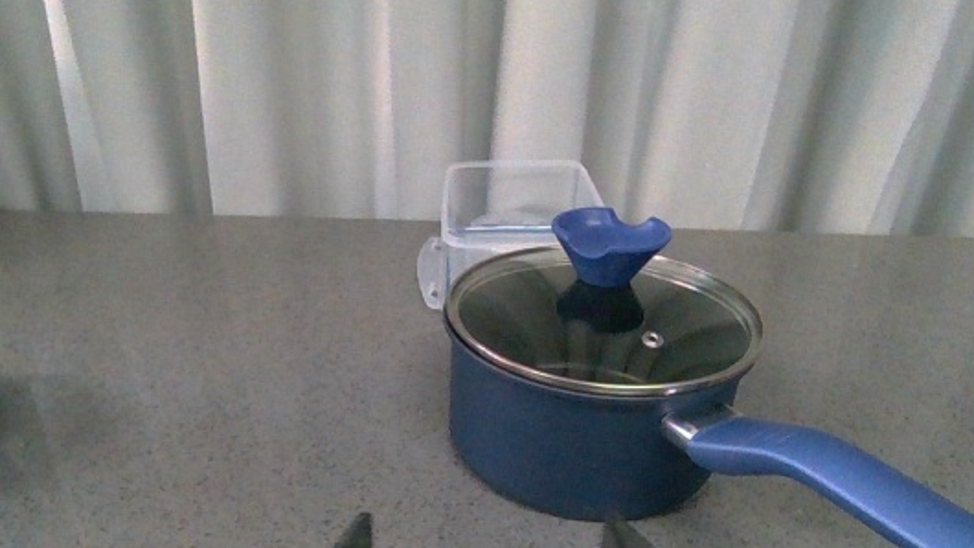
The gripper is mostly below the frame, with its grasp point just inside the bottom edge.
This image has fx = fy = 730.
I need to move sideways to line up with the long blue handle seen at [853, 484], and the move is fifteen centimetres right.
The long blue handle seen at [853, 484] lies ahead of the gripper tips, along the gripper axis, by thirteen centimetres.
